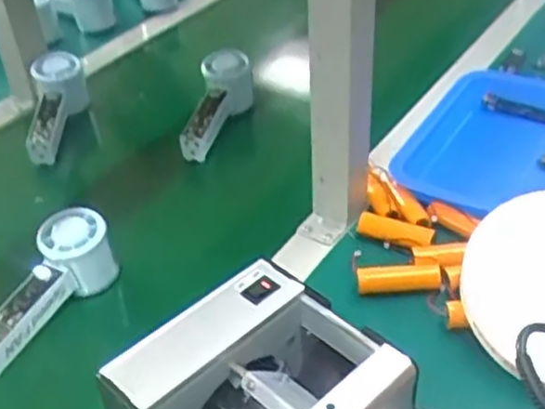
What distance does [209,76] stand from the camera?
0.868 m

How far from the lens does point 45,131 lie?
0.818m

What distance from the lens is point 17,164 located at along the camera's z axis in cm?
81.1

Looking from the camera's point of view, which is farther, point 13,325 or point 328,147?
point 328,147

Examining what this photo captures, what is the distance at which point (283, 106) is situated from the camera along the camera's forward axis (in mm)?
1319

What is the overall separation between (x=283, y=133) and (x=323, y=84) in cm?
73.7

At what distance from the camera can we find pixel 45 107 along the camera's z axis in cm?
85.0

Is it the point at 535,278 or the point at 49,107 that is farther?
the point at 49,107

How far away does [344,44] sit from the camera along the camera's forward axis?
57.8 cm

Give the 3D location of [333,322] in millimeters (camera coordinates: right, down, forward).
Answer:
(36, 68, 423)

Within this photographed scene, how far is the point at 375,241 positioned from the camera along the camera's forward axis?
0.681 metres

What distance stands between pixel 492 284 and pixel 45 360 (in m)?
0.406

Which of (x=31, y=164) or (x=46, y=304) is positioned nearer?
(x=46, y=304)

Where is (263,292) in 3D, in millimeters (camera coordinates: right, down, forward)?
(-5, 52, 435)

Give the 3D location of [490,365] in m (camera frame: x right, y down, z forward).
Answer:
(0.167, 0.123, 0.550)

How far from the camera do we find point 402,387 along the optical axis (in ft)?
1.298

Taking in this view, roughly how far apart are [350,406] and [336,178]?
1.088 ft

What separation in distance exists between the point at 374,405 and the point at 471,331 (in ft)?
0.717

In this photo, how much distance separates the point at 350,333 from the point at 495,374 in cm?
18.9

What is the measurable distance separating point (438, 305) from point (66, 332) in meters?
0.335

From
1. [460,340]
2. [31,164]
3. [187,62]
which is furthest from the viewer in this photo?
[187,62]

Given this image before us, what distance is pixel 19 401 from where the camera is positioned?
0.683 m

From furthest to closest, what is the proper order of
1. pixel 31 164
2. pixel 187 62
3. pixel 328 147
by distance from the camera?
pixel 187 62 > pixel 31 164 > pixel 328 147
